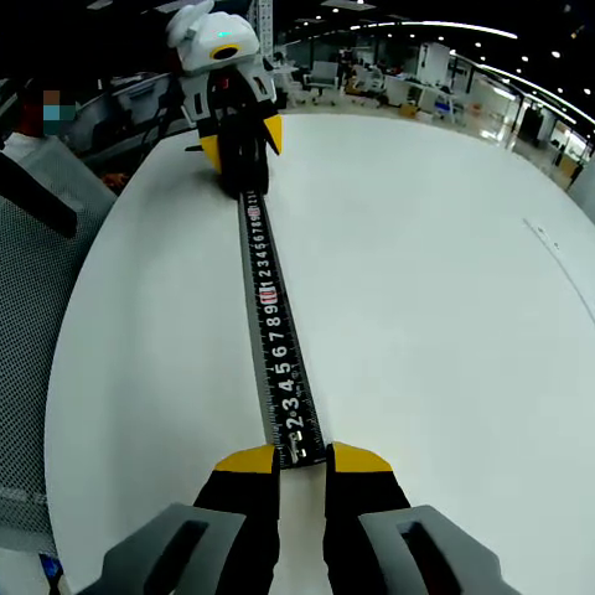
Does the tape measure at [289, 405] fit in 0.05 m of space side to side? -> Yes.
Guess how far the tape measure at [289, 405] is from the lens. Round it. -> 13 cm.
